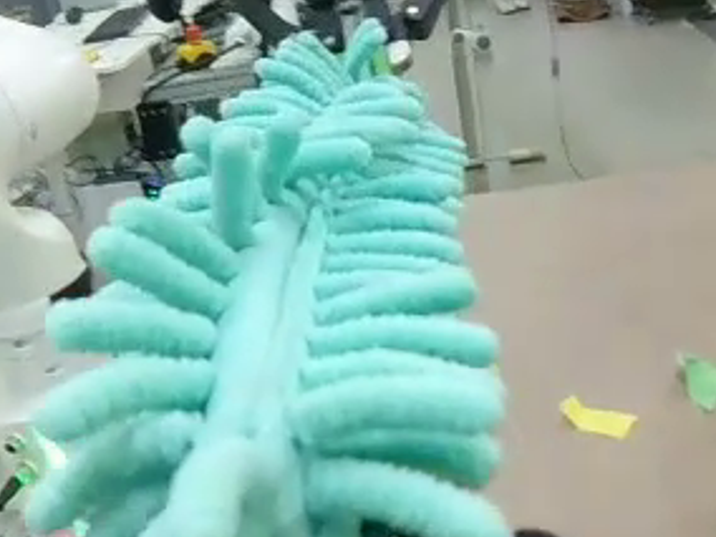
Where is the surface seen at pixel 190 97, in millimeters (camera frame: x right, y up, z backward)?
(-400, 411, -2123)

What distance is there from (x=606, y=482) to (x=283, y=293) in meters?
0.450

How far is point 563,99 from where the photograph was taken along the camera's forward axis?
3945 millimetres

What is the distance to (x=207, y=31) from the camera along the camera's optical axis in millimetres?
2470

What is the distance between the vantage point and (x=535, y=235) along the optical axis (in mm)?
812

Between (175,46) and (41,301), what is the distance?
1.803 meters

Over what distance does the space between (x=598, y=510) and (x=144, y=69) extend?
6.477 ft

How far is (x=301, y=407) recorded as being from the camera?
9.3cm

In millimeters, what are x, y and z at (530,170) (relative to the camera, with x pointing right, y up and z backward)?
(634, 349, -3258)

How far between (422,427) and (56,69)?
0.683 metres

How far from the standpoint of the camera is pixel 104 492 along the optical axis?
0.300 feet

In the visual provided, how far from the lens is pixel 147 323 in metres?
0.102

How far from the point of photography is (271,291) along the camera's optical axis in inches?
4.39

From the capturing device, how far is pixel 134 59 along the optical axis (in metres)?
2.174

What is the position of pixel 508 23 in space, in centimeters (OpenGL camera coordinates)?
(90.6, 142.1, -517.3)

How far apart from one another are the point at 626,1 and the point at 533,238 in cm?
497.5

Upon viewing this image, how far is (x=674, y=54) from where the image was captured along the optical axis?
4332 millimetres

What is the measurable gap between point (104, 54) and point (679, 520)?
2.078 metres
